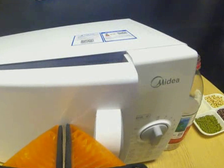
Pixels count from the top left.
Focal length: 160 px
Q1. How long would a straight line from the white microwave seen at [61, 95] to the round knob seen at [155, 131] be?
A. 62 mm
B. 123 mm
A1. B

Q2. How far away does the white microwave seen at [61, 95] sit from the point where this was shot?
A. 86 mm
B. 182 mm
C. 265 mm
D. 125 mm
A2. D

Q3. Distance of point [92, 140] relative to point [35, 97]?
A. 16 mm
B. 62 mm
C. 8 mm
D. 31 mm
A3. B

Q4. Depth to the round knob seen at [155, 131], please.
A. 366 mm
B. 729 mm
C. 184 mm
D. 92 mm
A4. C

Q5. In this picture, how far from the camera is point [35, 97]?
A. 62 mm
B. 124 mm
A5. B

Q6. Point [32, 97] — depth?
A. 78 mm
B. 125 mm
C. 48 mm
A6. B

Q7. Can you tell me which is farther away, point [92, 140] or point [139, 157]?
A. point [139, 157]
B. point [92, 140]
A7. A

